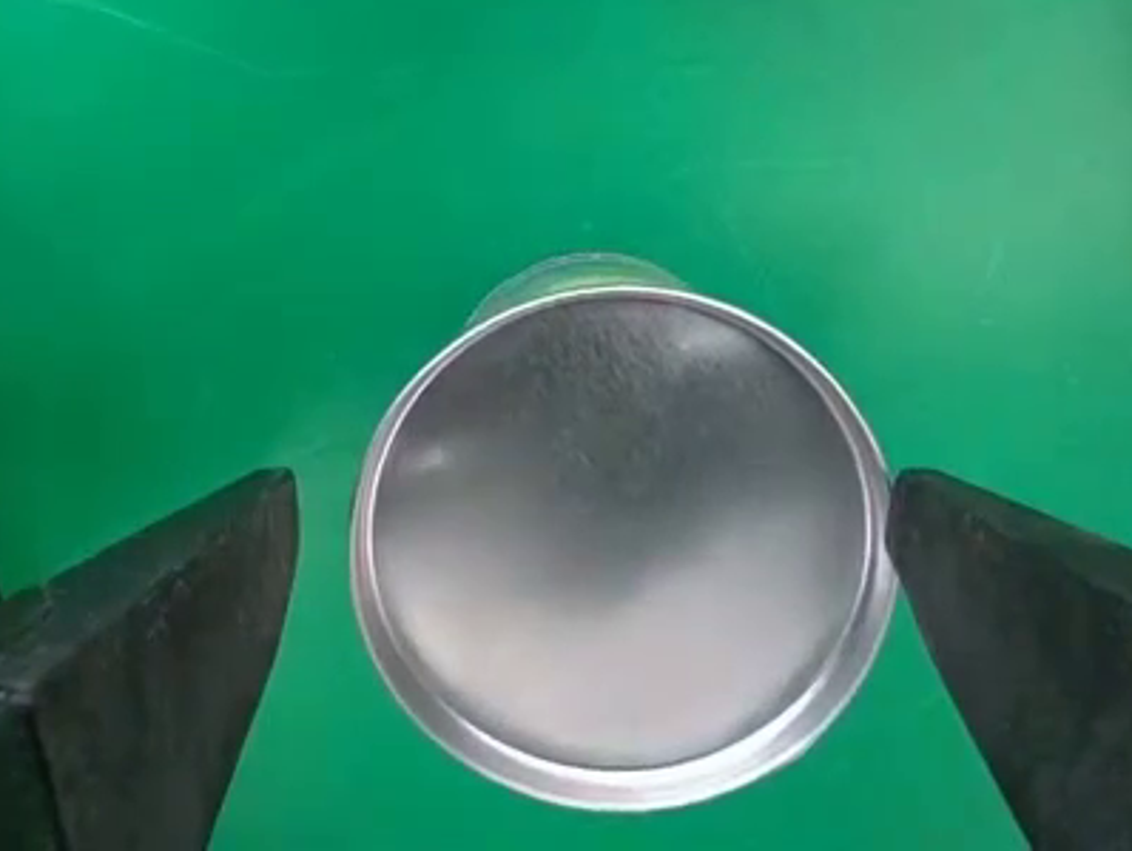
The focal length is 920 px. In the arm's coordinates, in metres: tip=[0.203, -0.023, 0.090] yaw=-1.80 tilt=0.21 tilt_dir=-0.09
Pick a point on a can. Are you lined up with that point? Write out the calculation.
Can: pixel (627, 576)
Where the gripper would land: (597, 479)
Error right in the image ~ 0.004 m
Error up in the image ~ -0.013 m
Image right, in the arm's axes = (cos(yaw), sin(yaw)) = (cos(-1.80), sin(-1.80)) = (-0.227, -0.974)
Image up, in the arm's axes = (-sin(yaw), cos(yaw)) = (0.974, -0.227)
Move = error right * image right + error up * image up = 0.004 * (-0.227, -0.974) + (-0.013) * (0.974, -0.227) = (-0.014, -0.001) m
Goal = tip + move = (0.203, -0.023) + (-0.014, -0.001) = (0.189, -0.024) m
Length of the move = sqrt((-0.014)**2 + (-0.001)**2) = 0.014 m
Lined up (within 0.02 m)? 0.014 < 0.02, so yes
